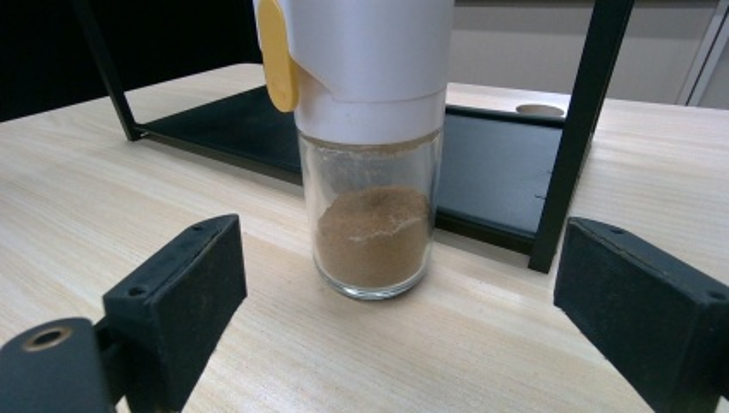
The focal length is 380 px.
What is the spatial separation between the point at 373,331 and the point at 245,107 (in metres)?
0.31

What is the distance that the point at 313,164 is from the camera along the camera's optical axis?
0.497 feet

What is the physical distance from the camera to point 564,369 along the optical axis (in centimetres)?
14.6

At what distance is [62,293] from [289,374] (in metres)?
0.14

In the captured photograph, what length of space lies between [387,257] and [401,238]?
0.42 inches

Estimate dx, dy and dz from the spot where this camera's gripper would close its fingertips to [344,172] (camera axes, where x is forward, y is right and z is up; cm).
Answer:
(3.3, -1.6, 2.0)

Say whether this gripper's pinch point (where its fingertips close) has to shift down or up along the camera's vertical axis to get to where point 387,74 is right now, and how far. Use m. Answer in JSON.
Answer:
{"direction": "up", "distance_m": 0.050}

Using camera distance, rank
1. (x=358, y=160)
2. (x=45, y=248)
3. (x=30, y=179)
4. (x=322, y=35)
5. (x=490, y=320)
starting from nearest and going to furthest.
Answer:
1. (x=322, y=35)
2. (x=358, y=160)
3. (x=490, y=320)
4. (x=45, y=248)
5. (x=30, y=179)

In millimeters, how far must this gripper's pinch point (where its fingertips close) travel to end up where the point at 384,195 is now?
38

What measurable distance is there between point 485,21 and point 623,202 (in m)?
1.25

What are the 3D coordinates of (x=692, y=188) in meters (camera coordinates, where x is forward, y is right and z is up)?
(0.259, 0.229, 0.013)

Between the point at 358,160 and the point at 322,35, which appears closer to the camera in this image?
the point at 322,35

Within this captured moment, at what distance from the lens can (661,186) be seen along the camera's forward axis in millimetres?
263

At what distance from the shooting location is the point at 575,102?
0.14 m

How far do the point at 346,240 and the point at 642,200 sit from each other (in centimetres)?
21.5

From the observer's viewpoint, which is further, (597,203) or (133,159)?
(133,159)

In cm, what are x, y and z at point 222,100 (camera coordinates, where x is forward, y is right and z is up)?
(42.8, -16.2, 12.2)

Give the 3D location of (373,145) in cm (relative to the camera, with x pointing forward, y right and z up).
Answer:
(13.8, 0.4, 2.3)

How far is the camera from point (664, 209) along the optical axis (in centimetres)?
24.2

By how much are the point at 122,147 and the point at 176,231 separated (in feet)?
0.59

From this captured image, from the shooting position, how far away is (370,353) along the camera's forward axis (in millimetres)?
157

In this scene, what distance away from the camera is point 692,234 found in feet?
0.72

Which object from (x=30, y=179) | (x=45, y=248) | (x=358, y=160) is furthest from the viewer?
(x=30, y=179)

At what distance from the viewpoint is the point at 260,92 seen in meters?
0.44

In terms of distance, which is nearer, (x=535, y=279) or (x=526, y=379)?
(x=526, y=379)

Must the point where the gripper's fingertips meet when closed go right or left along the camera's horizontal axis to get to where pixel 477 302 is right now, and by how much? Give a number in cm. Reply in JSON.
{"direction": "right", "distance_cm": 4.5}

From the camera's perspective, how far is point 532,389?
14.0 centimetres
